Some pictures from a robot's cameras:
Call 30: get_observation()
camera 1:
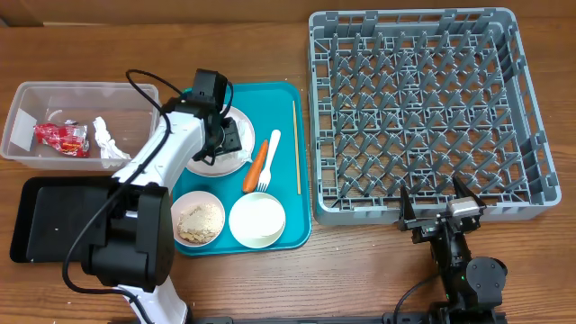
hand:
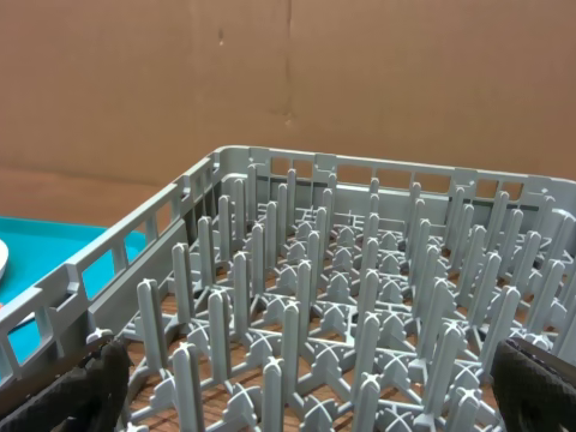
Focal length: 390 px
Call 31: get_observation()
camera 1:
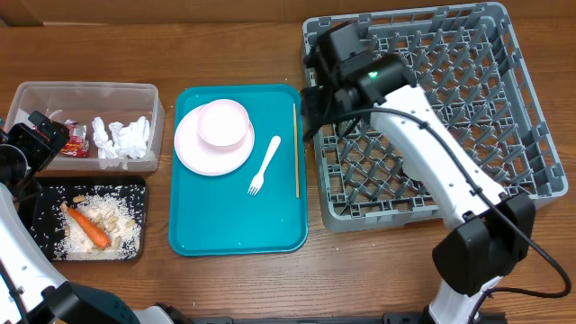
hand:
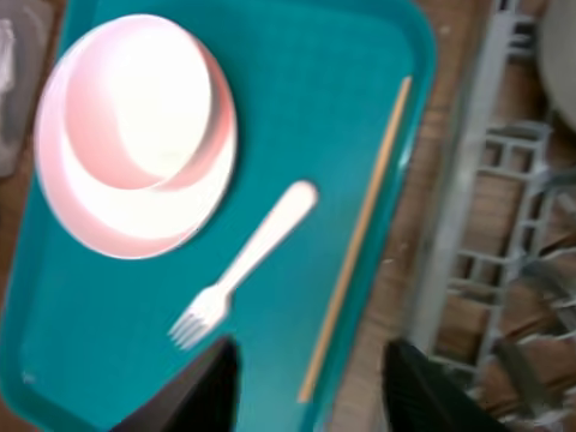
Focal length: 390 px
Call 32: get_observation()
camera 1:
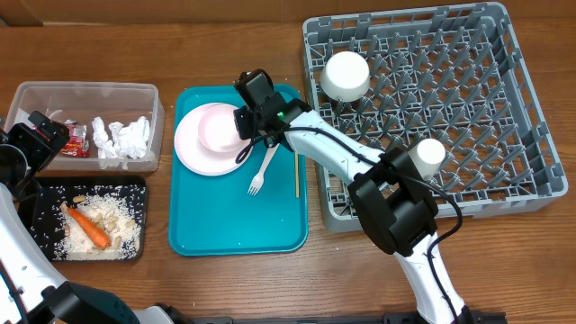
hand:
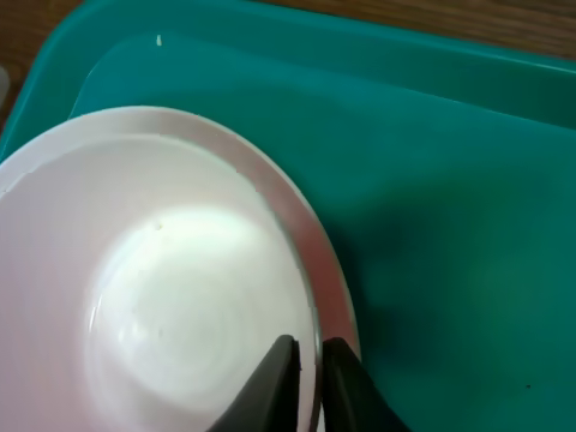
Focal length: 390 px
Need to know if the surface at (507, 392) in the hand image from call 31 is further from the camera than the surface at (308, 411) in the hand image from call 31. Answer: No
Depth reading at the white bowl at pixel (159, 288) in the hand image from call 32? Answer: It's 0.14 meters away.
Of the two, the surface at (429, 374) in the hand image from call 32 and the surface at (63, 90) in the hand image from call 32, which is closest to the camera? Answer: I'd say the surface at (429, 374) in the hand image from call 32.
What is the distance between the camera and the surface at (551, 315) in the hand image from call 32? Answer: 0.12 meters from the camera.
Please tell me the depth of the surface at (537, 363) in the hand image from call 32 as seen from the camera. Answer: The depth is 0.11 meters.
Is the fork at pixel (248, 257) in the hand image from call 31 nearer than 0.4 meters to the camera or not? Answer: Yes
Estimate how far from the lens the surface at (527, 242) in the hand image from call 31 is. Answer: 0.23 meters from the camera.
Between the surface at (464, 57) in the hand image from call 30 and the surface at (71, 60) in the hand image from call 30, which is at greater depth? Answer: The surface at (71, 60) in the hand image from call 30 is the more distant one.
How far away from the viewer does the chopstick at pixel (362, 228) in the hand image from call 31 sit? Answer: Estimated at 0.27 meters.
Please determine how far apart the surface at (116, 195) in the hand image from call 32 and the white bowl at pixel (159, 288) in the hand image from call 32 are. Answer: roughly 0.04 meters
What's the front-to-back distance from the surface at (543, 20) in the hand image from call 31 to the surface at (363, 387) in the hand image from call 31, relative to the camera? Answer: It's 0.09 meters farther away.
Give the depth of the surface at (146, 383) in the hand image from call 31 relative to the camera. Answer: Close to 0.33 meters.
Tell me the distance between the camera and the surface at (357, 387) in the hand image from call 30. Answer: The depth is 0.28 meters.
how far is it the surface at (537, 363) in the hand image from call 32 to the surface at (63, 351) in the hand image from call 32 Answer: Just about 0.16 meters.
